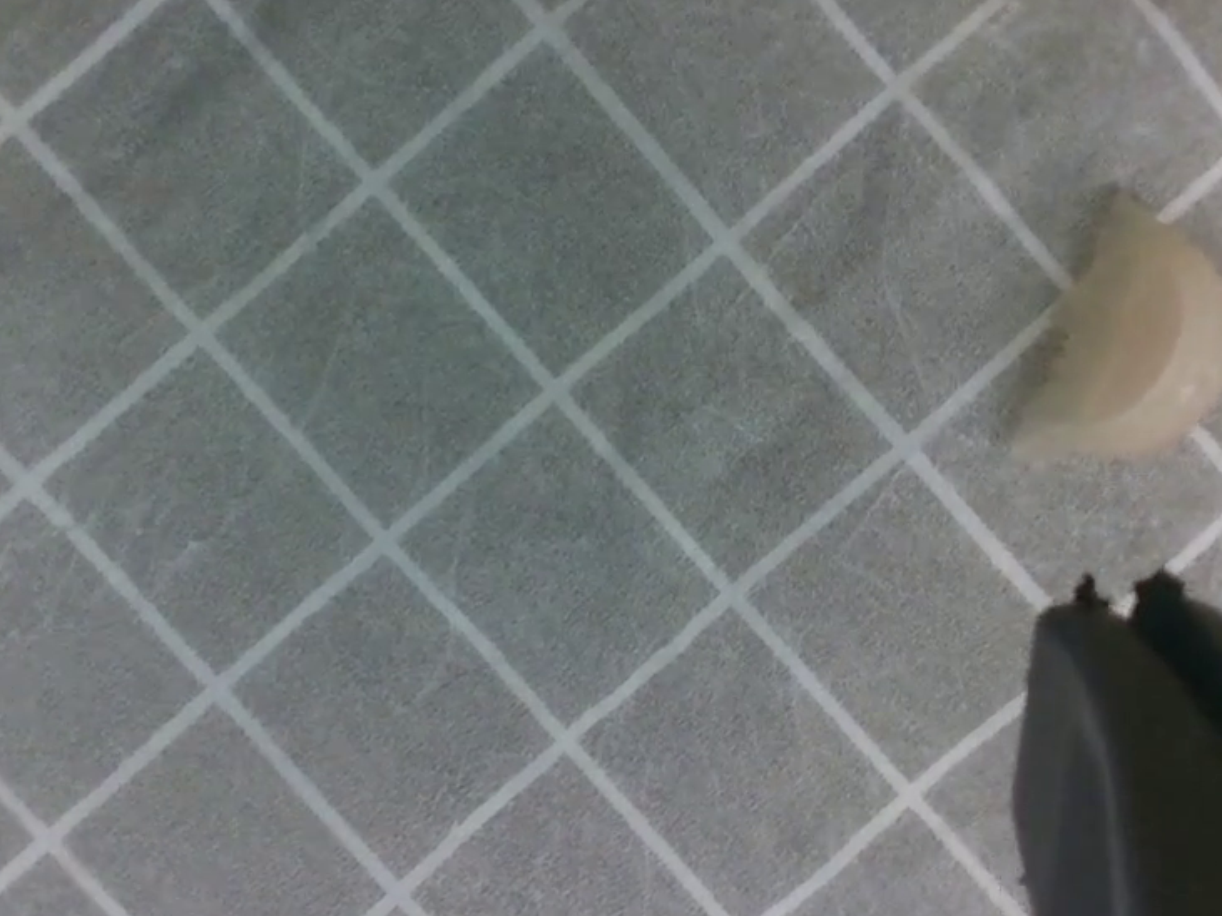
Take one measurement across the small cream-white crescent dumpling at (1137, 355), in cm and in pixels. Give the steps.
True span: about 4.0 cm
Opposite edges: (1093, 458), (1188, 238)
Apparent span = sqrt((1188 - 1093)^2 + (458 - 238)^2) = 240 px
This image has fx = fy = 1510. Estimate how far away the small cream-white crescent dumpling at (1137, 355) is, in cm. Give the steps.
Distance = focal length * true span / apparent span = 1510 * 4.0 / 240 = 25.2 cm
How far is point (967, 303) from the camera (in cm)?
26.6
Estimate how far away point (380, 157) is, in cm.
26.4
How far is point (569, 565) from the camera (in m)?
0.266
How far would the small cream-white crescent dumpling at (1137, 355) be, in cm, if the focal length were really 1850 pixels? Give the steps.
Distance = focal length * true span / apparent span = 1850 * 4.0 / 240 = 30.8 cm
